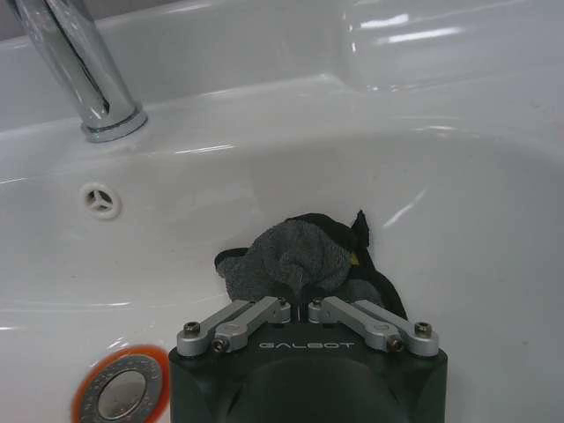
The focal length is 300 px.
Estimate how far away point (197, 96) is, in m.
0.27
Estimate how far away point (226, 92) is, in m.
0.27
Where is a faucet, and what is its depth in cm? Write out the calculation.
Pixel: (80, 70)
Edges: (55, 75), (105, 45)
Span in pixels = sqrt((105 - 55)^2 + (75 - 45)^2) = 58 px
Real span: about 4.1 cm
Depth = focal length * real span / span in pixels = 300 * 4.1 / 58 = 21.2 cm
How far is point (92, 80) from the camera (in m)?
0.22
